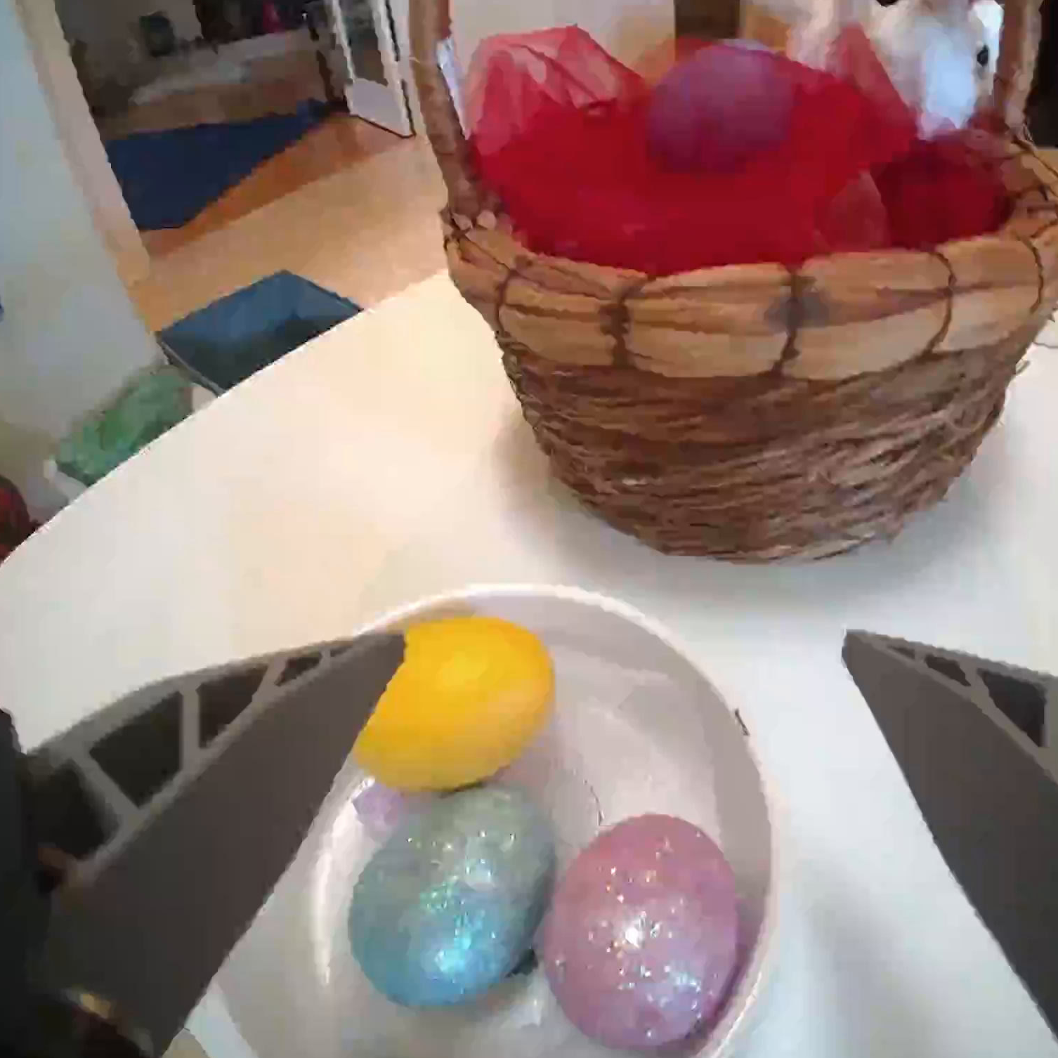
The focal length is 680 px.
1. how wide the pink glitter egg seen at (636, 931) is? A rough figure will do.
4 centimetres
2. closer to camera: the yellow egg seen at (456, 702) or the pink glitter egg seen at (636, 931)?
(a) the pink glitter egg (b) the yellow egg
(a) the pink glitter egg
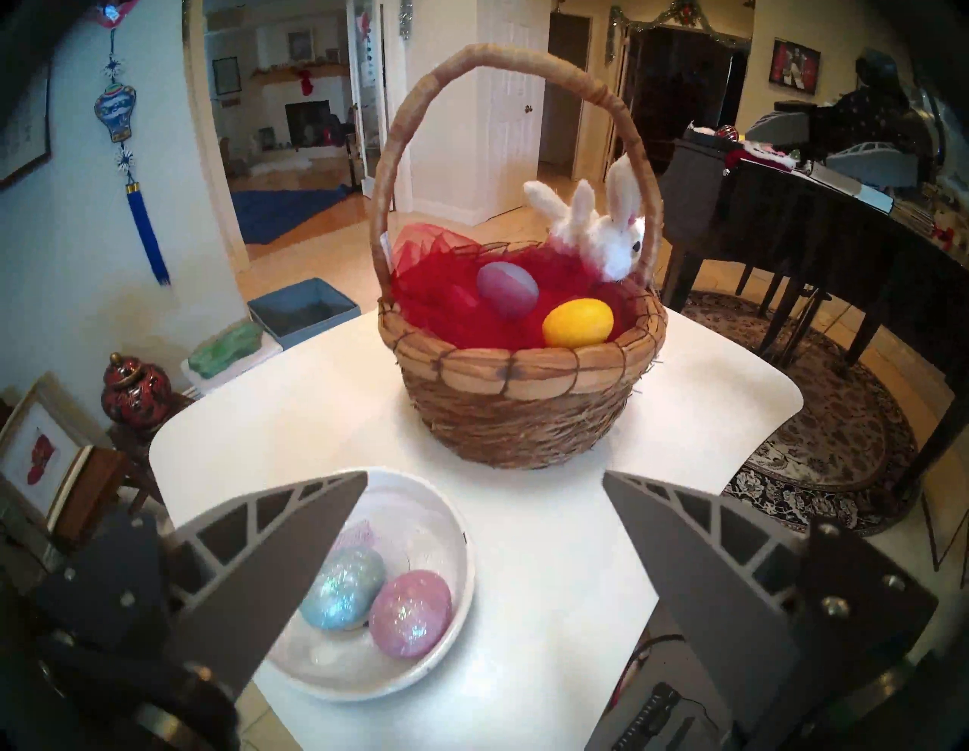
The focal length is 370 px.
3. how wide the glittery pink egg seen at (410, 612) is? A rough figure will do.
4 centimetres
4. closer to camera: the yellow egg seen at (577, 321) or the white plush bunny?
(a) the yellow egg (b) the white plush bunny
(a) the yellow egg
